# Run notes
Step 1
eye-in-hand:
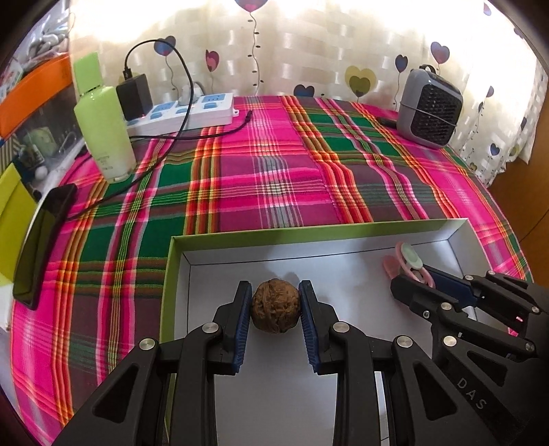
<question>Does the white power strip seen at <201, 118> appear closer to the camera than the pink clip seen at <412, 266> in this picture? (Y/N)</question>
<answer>N</answer>
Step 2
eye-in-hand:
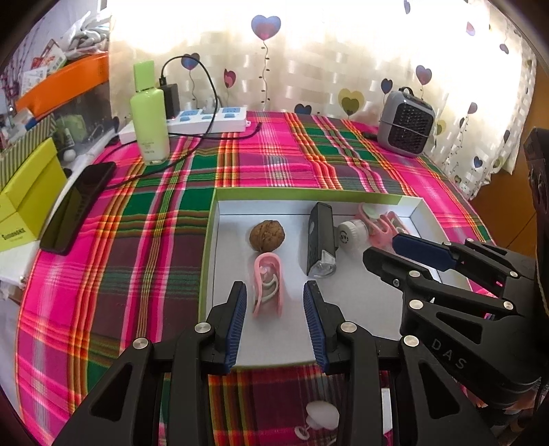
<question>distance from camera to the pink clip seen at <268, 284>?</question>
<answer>15.3cm</answer>
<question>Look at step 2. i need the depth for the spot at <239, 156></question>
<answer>27.8cm</answer>
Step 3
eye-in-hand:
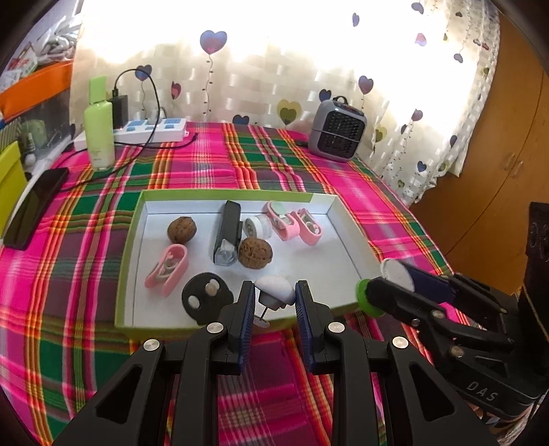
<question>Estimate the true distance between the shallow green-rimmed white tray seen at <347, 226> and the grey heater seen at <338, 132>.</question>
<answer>25.3cm</answer>
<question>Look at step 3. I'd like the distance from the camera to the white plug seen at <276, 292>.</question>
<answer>11.2cm</answer>
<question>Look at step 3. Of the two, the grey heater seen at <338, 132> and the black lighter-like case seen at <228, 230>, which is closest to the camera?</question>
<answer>The black lighter-like case</answer>
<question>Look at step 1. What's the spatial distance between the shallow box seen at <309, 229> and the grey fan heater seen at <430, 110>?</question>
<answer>30.9cm</answer>
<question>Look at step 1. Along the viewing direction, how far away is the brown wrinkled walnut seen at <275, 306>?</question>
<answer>10.1cm</answer>
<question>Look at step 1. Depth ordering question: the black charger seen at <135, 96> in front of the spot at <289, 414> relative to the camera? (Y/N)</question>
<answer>N</answer>
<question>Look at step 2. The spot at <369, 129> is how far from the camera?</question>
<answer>43.6cm</answer>
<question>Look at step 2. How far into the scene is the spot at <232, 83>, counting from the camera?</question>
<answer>38.5cm</answer>
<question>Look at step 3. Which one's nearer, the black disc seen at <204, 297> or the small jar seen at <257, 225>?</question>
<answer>The black disc</answer>
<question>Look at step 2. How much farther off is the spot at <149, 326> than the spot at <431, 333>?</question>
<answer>7.3cm</answer>
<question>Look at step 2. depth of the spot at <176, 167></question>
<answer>26.0cm</answer>
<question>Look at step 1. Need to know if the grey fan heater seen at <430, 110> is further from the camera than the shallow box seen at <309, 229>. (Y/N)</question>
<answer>Y</answer>
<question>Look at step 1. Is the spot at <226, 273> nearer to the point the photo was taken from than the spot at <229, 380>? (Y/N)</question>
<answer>N</answer>
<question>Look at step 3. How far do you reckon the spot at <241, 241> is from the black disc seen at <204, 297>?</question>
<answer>8.4cm</answer>
